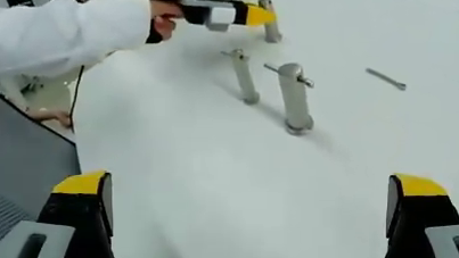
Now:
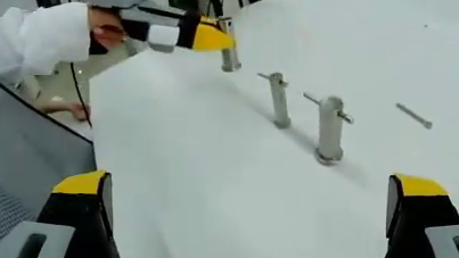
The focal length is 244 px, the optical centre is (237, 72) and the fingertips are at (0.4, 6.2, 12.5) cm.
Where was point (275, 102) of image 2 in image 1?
[239, 78]
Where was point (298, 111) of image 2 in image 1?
[262, 84]
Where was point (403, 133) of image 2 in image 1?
[374, 97]
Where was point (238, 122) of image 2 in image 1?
[208, 102]
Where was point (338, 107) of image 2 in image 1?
[297, 72]
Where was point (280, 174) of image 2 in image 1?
[250, 148]
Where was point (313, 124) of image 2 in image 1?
[277, 94]
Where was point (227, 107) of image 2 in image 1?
[196, 89]
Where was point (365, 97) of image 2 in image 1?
[333, 65]
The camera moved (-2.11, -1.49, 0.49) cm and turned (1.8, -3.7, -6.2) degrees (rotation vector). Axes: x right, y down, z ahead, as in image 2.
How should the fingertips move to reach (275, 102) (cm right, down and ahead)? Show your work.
Match in image 1: (239, 78)
Lens distortion: small
Corrected for the turn = (239, 78) rotated by (-1.8, 3.7, 6.2) degrees = (254, 87)
Parallax in x = 254 - 275 = -21 px
Pixels from centre = 254 - 237 = 17 px
Depth = (focal length * move right - pixels from centre * move ahead) / parallax = (244 * (-2.11) - 17 * 0.49) / (-21) = (-514.84 - 8.33) / (-21) = -523.17 / (-21) = 24.9 cm
Right of the camera = (x - centre x) * depth / focal length = (275 - 237) * 24.9 / 244 = 3.9 cm
Down from the camera = (y - centre y) * depth / focal length = (102 - 72) * 24.9 / 244 = 3.1 cm
From the fingertips = (right, down, depth) - fingertips = (3.9, 3.1, 24.9) - (0.4, 6.2, 12.5) = (3.5, -3.1, 12.4) cm
If I closed now, would that point be between the fingertips? no
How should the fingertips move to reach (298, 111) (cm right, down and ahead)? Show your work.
Match in image 1: (262, 84)
Lens distortion: too large to triangulate
Estimated depth ≈ 27.1 cm
Right of the camera ≈ 7.1 cm
Down from the camera ≈ 4.5 cm
From the fingertips = (right, down, depth) - fingertips = (7.1, 4.5, 27.1) - (0.4, 6.2, 12.5) = (6.7, -1.7, 14.6) cm
If I closed now, would that point be between the fingertips? no
